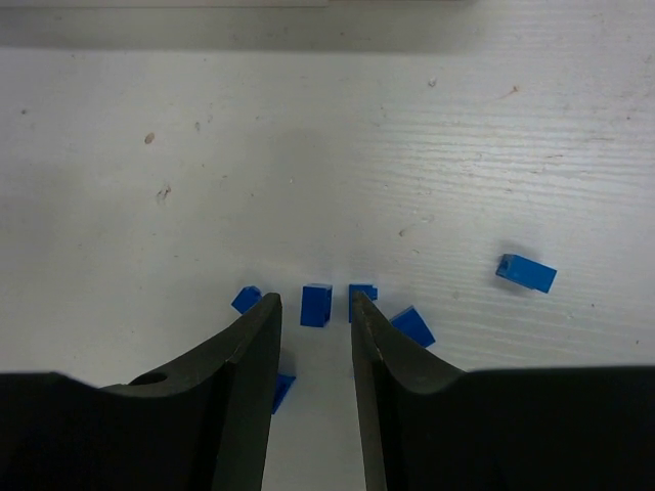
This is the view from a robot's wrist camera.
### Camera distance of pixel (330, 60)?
174 millimeters

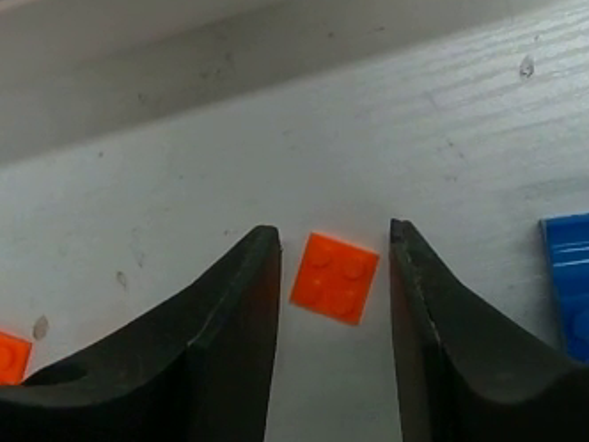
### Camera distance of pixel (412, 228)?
139 millimeters

